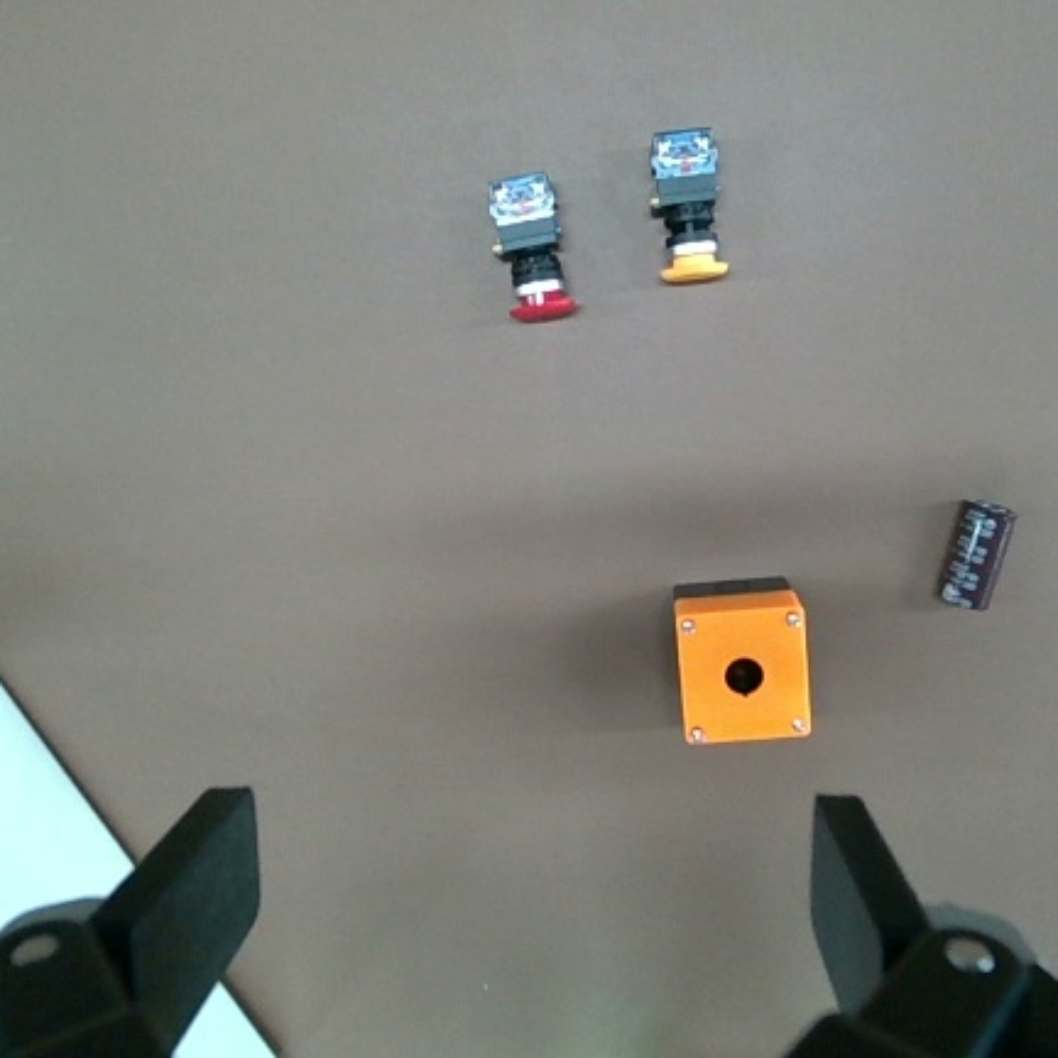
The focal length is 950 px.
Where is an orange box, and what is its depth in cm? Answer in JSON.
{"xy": [738, 628], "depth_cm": 53.3}
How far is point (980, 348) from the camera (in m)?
0.560
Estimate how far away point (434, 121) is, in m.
0.551
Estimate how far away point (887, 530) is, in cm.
58.2
